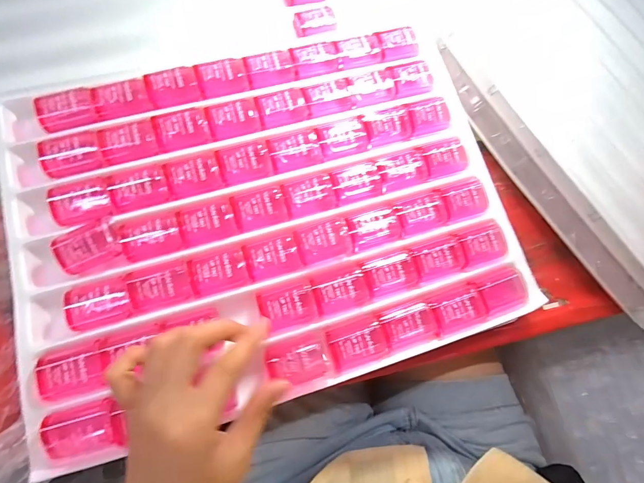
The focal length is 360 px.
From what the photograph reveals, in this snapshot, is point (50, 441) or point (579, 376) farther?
point (579, 376)

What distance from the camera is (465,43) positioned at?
0.34 metres

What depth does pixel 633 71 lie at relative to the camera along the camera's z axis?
0.34 m

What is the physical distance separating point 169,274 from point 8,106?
0.20 metres

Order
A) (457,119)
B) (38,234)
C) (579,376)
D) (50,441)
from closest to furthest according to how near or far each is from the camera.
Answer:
(50,441) < (38,234) < (457,119) < (579,376)

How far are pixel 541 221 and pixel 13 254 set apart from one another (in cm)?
46.0

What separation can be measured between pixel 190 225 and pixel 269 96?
5.10 inches

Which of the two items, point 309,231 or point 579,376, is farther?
point 579,376

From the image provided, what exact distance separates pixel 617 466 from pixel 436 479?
16.98 inches

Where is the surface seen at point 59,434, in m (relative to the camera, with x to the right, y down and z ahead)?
(-0.172, 0.126, 0.242)

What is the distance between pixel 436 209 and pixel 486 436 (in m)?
0.24

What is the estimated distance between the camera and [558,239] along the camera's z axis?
0.36 meters

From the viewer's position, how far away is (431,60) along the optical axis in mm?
344

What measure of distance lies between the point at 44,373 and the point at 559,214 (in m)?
0.46

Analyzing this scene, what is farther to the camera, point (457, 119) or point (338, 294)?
point (457, 119)

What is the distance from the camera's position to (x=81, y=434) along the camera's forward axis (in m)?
0.24

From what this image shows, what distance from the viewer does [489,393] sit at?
392 mm

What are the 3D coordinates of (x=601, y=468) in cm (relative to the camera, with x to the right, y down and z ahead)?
(40.4, 32.7, 53.6)

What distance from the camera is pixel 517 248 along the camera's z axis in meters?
0.31

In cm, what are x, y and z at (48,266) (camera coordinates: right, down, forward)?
(-21.7, 1.9, 28.7)

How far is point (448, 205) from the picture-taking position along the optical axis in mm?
307

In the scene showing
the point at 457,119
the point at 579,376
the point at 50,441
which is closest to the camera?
the point at 50,441

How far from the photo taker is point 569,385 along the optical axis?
22.30 inches
